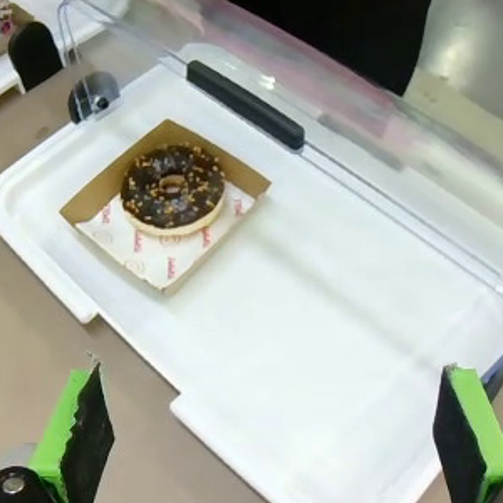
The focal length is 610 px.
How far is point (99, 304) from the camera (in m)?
0.49
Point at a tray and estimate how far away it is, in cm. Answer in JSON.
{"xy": [331, 440], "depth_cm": 43.1}
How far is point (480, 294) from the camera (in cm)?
50.2
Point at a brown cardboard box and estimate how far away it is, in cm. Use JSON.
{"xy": [93, 200], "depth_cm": 53.5}
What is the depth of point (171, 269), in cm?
50.9
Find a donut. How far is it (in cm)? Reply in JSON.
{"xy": [175, 183], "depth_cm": 53.7}
